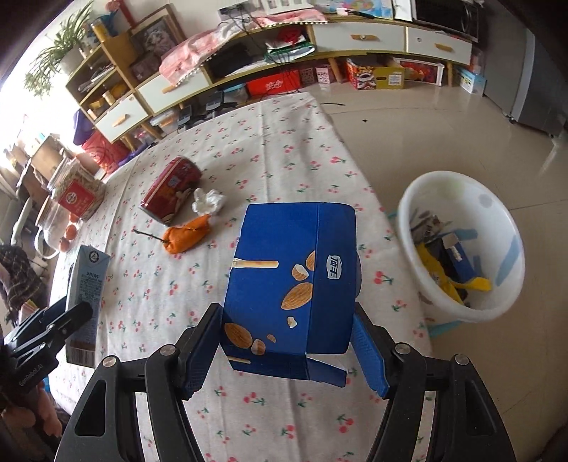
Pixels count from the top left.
Query: From the camera's point of view, is the orange wrapper located at (186, 236) or the dark-blue snack box located at (295, 284) farther away?
Result: The orange wrapper.
Query: Width of the dark-blue snack box located at (295, 284) please.
Result: 6.8 cm.
Query: What distance separates the crumpled tissue located at (208, 201) from the camera?
Result: 23.8 cm.
